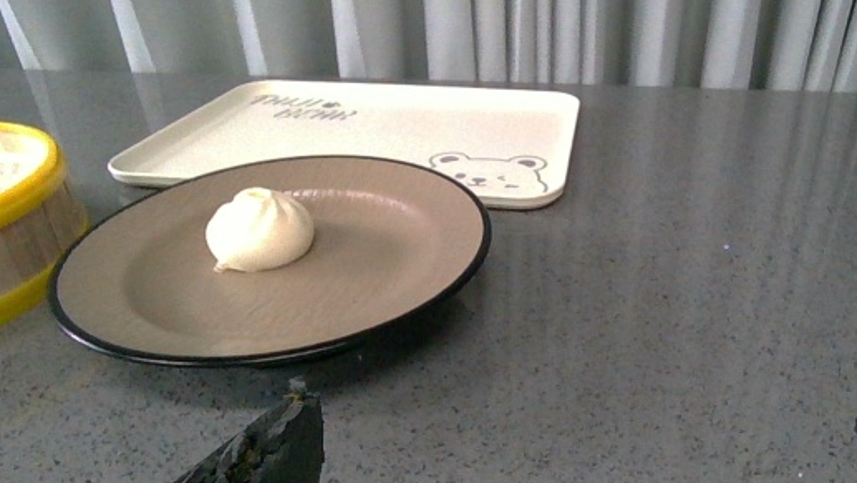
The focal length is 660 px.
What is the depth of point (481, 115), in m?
0.676
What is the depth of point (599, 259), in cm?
43.4
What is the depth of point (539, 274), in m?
0.417
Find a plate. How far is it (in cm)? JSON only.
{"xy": [401, 234], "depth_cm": 40.5}
